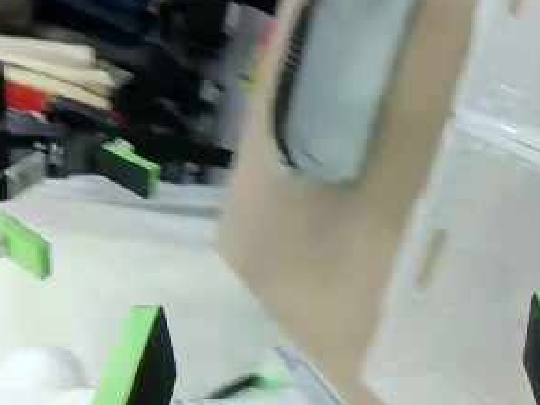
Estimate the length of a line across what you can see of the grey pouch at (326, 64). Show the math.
Actual size ~ 10.4 cm
Endpoints: (286, 52), (389, 85)
Size in the image = sqrt((389 - 286)**2 + (85 - 52)**2) = 108 px
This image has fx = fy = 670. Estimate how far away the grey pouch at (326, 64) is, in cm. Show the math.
Depth = focal length * actual size / size in the image = 670 * 10.4 / 108 = 64.5 cm
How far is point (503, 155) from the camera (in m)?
0.485
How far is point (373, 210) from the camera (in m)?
0.630
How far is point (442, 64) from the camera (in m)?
0.592
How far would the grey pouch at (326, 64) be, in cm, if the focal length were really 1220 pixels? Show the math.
Depth = focal length * actual size / size in the image = 1220 * 10.4 / 108 = 117.5 cm
